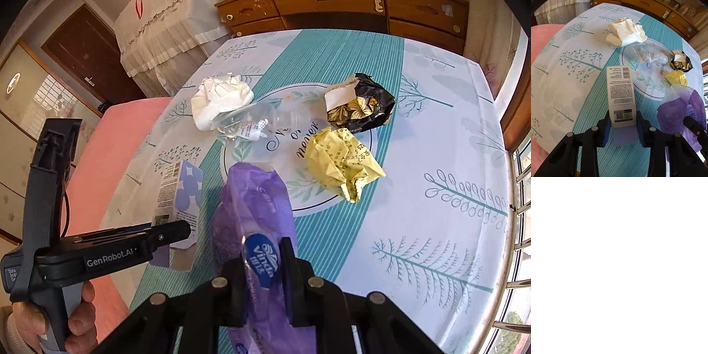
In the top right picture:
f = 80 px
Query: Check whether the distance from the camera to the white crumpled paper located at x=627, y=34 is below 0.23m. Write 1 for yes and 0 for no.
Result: 1
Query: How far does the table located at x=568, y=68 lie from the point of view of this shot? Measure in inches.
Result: 6.2in
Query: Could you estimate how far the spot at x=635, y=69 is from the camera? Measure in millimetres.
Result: 182mm
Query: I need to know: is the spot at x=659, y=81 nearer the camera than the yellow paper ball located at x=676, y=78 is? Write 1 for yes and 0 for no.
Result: 0
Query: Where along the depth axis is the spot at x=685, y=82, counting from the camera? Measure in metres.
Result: 0.152m
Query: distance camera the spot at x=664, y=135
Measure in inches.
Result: 2.3in
